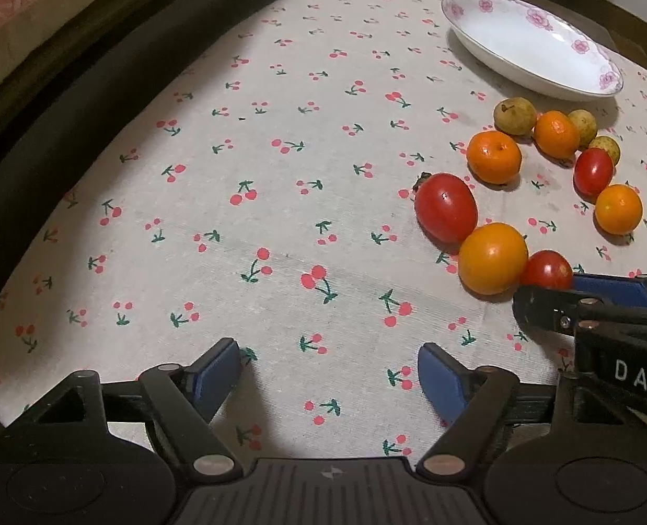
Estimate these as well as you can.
The actual distance between point (x=547, y=204) and point (x=208, y=446) is close to 23.2 cm.
The actual distance between point (x=62, y=411) and point (x=169, y=356) is close to 8.6 cm.
The actual distance between point (x=510, y=51) and point (x=311, y=306) is close to 31.0 cm.
Given point (x=62, y=411) and point (x=169, y=356), the farther one from the lens is point (x=169, y=356).
The distance from the camera to point (x=631, y=261) comes out to 19.7 cm.
